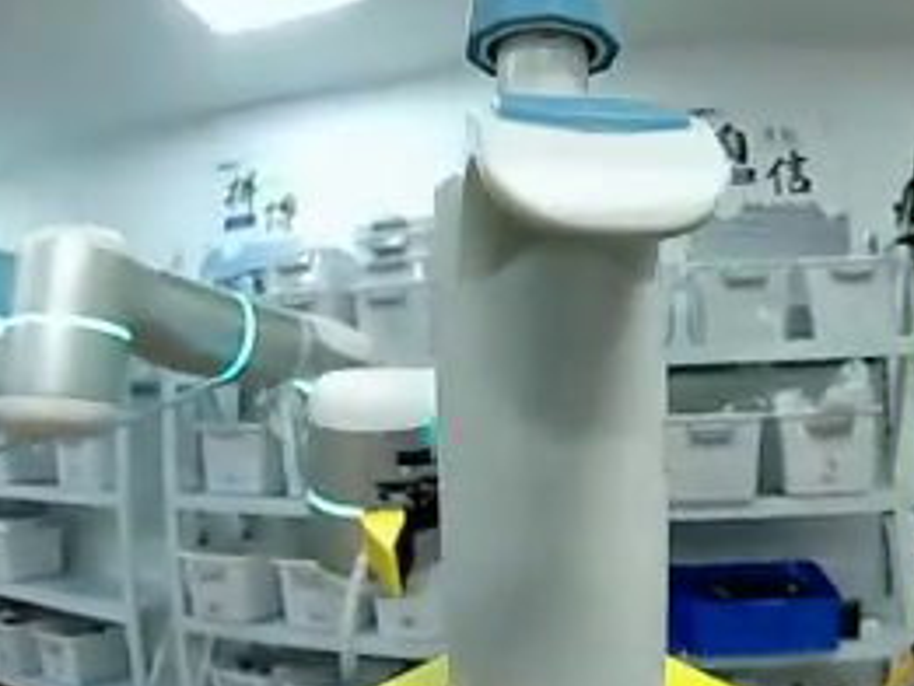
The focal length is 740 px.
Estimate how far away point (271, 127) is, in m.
2.859
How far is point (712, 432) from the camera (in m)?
1.876
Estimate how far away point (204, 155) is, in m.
2.905
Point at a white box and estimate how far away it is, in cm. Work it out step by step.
Position in the image: (712, 449)
Opposite edges: (714, 414), (714, 502)
Span in the image = 502 − 414 = 88 px
Real span ≈ 23.2 cm
Depth = focal length × real span / span in the image = 740 × 23.2 / 88 = 195.1 cm
